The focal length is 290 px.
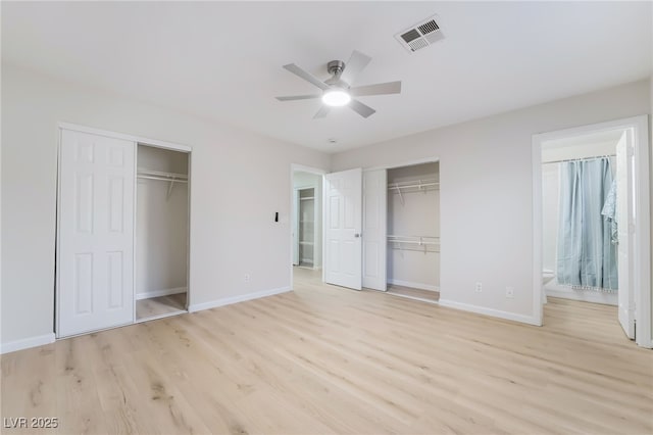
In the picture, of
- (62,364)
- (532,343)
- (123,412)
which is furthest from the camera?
(532,343)

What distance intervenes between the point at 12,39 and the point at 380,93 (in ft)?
9.72

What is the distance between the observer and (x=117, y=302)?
3.28 m

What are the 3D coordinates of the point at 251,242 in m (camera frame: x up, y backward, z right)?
(-0.39, -4.50, -1.18)

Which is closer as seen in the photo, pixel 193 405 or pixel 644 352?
pixel 193 405

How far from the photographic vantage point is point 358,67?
87.3 inches

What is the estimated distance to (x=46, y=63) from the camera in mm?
2611

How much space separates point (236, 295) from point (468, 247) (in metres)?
3.41

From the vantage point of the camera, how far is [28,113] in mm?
2732

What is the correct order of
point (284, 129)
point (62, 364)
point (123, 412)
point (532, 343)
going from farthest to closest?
point (284, 129)
point (532, 343)
point (62, 364)
point (123, 412)

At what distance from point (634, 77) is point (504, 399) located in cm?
328

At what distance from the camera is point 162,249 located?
479 cm

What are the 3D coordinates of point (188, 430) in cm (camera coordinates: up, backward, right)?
(-124, -167, -80)

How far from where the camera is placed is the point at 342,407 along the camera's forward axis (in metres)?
1.87

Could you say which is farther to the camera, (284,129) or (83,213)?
(284,129)

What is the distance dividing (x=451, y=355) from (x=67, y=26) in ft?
13.4

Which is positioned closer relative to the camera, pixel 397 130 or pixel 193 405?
pixel 193 405

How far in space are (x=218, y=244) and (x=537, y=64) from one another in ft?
13.6

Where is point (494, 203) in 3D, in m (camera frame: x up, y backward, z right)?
(0.18, -3.75, 2.19)

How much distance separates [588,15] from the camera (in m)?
1.98

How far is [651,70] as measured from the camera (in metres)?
2.70

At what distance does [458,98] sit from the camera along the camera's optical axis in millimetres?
3254

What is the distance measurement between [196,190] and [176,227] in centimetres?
144
